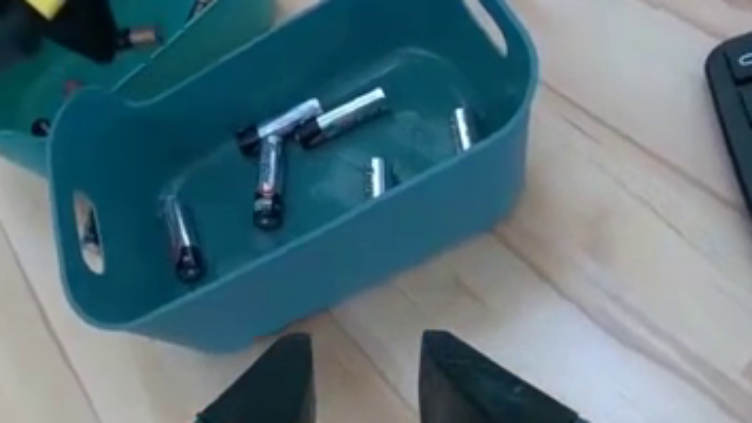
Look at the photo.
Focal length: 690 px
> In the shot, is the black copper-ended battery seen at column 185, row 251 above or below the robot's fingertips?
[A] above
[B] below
[A]
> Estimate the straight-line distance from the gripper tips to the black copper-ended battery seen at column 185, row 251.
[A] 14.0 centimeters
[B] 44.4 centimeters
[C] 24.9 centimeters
[C]
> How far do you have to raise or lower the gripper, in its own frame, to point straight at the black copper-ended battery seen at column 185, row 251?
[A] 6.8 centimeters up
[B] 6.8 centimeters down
[B]
